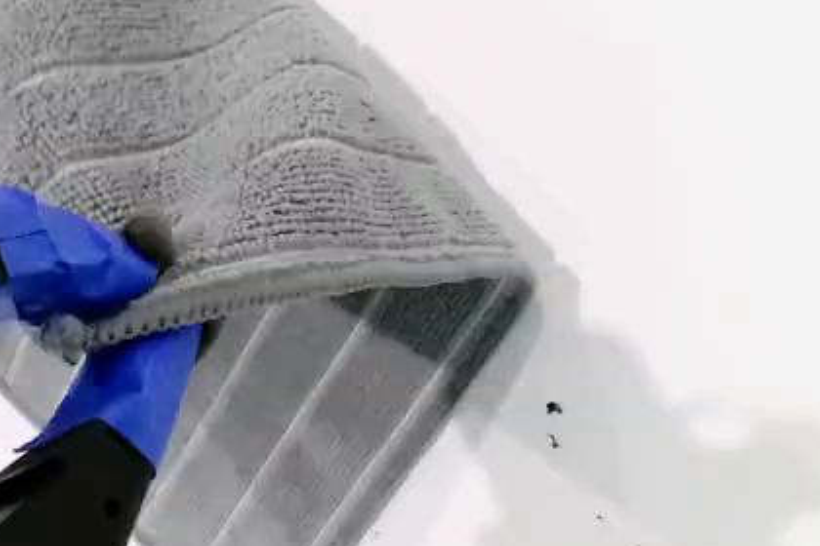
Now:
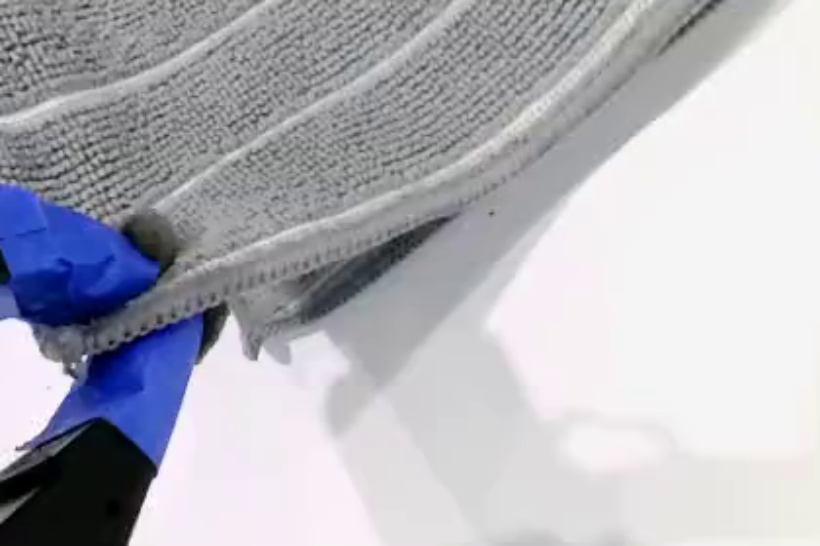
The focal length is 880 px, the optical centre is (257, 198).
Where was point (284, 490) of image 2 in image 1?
out of view
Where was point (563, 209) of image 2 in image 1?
[427, 544]
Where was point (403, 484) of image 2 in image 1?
out of view
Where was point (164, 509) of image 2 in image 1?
out of view
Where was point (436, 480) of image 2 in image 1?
out of view
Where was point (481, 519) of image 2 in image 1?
out of view
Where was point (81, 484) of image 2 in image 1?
on the gripper
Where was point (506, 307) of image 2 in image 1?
out of view
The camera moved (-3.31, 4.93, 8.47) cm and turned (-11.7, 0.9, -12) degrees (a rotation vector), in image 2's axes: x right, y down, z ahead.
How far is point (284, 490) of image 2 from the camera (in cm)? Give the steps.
Same point in image 1: out of view, so can't triangulate
Estimated depth ≈ 21.5 cm
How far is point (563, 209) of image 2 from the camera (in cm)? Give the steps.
Same point in image 1: (427, 544)
Lens distortion: small
With the camera's turn undone = (427, 544) rotated by (11.7, -0.9, 12) degrees = (350, 374)
Shift in x = 350 − 563 = -213 px
Pixels from centre = 350 − 257 = 93 px
Depth = (focal length × move right − pixels from centre × move ahead) ÷ shift = (880 × (-3.31) − 93 × 8.47) ÷ (-213) = (-2912.8 − 787.71) ÷ (-213) = -3700.51 ÷ (-213) = 17.4 cm
